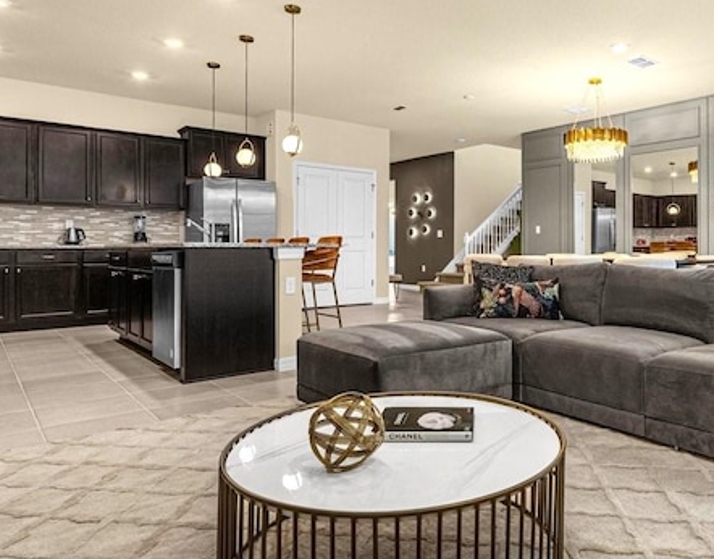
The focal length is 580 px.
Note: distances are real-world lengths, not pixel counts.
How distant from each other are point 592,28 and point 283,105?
165 inches

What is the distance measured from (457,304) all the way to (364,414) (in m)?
2.49

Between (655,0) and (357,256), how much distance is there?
5498 mm

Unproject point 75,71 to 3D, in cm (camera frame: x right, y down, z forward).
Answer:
(-301, -223, 631)

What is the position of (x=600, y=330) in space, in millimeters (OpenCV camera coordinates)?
(1348, 280, 3135)

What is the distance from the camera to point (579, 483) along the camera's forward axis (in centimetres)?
220

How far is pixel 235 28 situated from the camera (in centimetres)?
494

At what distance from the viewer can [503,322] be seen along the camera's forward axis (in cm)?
355

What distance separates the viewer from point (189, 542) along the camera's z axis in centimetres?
189

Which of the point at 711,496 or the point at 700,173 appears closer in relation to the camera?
the point at 711,496

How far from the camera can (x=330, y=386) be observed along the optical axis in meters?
2.94

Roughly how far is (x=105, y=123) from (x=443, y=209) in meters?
6.24

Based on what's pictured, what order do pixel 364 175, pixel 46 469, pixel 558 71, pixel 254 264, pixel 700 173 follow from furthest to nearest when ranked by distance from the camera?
1. pixel 364 175
2. pixel 700 173
3. pixel 558 71
4. pixel 254 264
5. pixel 46 469

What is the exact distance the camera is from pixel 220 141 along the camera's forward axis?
25.4 ft

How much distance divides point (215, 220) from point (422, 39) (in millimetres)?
3465

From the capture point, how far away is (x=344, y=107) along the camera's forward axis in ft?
25.3

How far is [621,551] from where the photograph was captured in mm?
1726

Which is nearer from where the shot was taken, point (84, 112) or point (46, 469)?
point (46, 469)

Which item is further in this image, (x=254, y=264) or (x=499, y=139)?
(x=499, y=139)

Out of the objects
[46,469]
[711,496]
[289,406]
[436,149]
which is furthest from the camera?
[436,149]

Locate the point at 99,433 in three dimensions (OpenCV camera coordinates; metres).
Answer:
(-1.24, 0.74, 2.97)

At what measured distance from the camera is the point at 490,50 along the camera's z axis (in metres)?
5.37

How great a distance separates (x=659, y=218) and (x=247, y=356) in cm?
626
